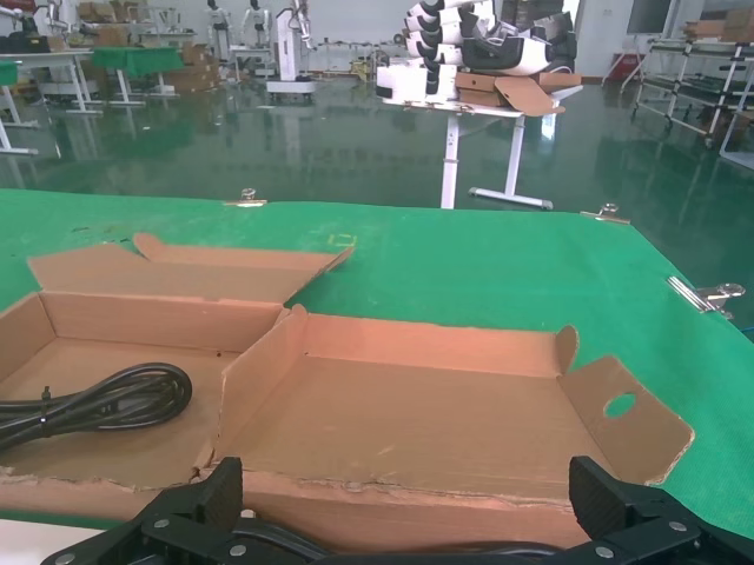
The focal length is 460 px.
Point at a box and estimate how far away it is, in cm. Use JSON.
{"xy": [383, 436], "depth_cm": 30.6}
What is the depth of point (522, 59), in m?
1.60
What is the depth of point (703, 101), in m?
3.56
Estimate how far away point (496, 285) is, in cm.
53.7
